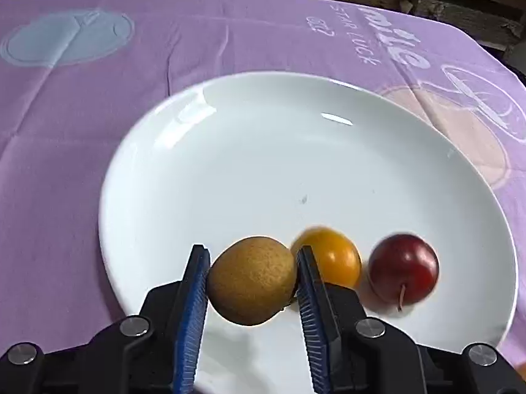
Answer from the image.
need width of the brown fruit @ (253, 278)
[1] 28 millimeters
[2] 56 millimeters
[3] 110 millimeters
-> 1
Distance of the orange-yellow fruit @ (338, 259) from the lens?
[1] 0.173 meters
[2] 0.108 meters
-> 1
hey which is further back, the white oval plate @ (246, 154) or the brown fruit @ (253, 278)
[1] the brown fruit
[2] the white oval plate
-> 2
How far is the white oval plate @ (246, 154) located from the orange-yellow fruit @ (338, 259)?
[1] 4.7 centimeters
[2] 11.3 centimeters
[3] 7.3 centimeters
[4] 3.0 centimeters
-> 2
